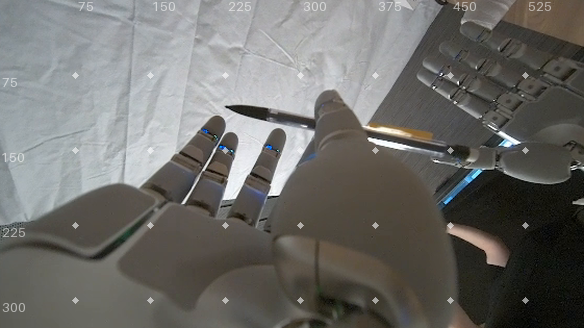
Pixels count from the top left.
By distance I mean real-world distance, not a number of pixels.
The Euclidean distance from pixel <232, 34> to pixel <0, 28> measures 36.7 cm.
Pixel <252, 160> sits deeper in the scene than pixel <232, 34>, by 29.6 cm.
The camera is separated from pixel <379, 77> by 93.9 cm.
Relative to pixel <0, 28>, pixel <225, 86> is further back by 27.7 cm.
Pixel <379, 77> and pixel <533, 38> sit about 40.9 cm from each other.
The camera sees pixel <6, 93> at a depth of 33.8 cm.
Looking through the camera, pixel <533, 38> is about 72.8 cm away.
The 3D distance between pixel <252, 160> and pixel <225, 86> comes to 28.8 cm.
